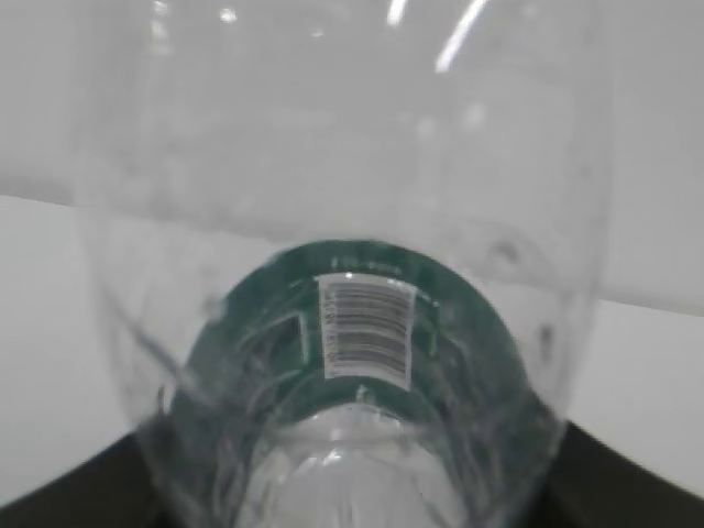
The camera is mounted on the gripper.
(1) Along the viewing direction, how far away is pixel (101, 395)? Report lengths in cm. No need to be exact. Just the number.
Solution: 26
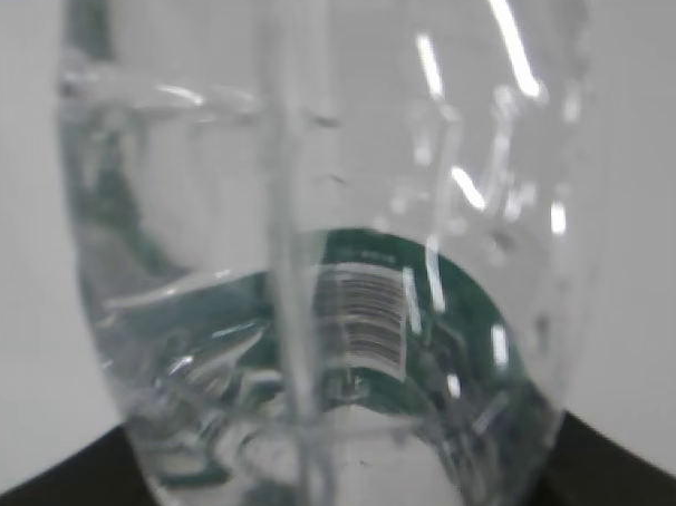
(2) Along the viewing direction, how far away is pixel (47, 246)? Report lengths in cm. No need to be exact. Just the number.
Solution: 37
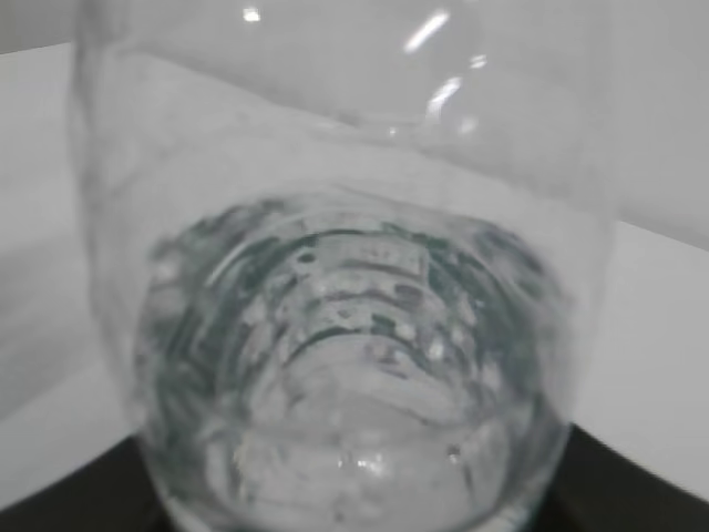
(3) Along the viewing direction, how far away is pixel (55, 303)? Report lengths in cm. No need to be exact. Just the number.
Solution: 33
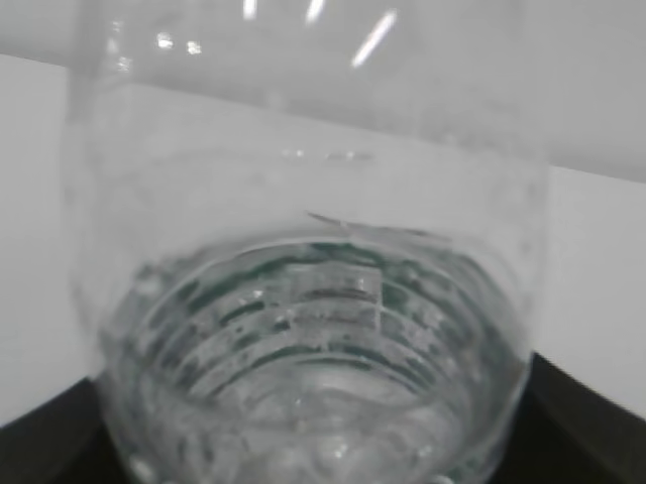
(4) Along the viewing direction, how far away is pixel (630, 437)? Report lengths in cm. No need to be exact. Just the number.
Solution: 7
